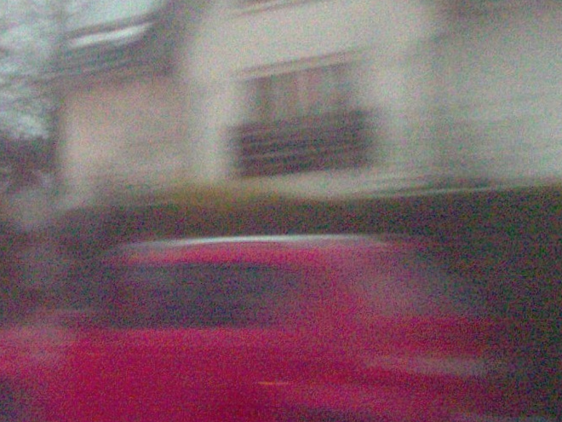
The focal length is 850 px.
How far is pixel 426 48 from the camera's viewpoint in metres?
14.1

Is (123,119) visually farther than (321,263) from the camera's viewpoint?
Yes

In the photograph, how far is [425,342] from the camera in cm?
452

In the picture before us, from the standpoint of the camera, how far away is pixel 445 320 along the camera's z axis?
4577 mm

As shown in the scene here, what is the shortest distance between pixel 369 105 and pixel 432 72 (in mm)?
1060

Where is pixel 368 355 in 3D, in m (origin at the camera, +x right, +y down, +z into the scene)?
(0.43, 0.72, 4.54)

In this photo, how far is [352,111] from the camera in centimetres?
1424

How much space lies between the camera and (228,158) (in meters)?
15.1

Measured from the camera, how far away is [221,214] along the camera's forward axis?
6900 mm

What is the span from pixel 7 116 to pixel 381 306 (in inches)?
1334

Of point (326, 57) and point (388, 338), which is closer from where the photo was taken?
point (388, 338)

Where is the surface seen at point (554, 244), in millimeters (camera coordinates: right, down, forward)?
(1698, 213, 5955)

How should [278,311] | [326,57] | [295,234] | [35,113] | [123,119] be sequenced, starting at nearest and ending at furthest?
[278,311], [295,234], [326,57], [123,119], [35,113]

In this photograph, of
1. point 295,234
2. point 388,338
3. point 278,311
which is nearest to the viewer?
point 388,338

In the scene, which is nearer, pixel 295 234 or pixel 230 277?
pixel 230 277

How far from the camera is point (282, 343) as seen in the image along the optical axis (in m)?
4.69

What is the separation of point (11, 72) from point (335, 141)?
20.1 meters

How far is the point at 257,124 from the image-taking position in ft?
48.7

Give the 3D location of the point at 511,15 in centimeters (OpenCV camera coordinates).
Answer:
(142, -121, 593)

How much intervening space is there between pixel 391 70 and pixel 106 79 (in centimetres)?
569

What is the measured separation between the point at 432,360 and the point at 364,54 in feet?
34.7

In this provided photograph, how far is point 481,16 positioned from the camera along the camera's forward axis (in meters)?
6.23

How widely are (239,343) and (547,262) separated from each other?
227 cm
